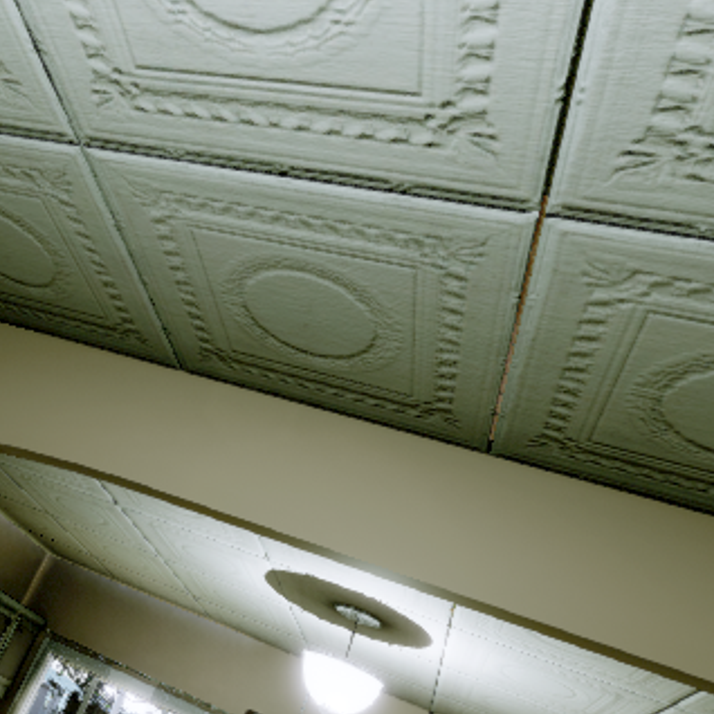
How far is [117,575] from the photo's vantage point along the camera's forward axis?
6.53 meters

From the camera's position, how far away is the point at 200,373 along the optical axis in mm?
2351

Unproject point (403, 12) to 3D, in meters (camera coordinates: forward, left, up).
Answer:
(1.09, -0.06, 0.52)

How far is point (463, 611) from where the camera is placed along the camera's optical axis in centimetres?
359

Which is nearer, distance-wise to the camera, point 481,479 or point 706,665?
point 706,665

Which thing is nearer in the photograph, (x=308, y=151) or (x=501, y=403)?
(x=308, y=151)

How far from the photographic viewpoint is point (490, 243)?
4.78 feet

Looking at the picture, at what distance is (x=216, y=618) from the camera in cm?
645

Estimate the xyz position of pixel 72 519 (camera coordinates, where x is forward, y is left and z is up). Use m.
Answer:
(5.13, 2.14, -1.21)

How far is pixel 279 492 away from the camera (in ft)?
7.05

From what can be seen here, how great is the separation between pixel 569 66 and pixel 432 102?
8.4 inches

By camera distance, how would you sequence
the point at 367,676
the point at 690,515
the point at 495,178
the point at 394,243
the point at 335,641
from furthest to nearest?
the point at 335,641 > the point at 367,676 > the point at 690,515 > the point at 394,243 > the point at 495,178

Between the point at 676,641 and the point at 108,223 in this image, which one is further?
the point at 676,641

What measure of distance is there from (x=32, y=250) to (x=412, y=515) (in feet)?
4.44

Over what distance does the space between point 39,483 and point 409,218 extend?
13.0 feet

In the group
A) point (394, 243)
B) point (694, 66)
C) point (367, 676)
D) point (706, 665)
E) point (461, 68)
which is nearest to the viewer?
point (694, 66)

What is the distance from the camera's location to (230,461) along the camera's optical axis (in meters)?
2.21

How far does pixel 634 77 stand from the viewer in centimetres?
109

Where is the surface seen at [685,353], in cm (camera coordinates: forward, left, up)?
(157, -63, 1)

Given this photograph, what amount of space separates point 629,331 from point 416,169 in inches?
22.1

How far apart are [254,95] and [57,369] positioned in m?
1.52

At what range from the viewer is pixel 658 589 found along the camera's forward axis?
6.54 ft

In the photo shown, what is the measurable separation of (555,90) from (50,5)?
0.91 m
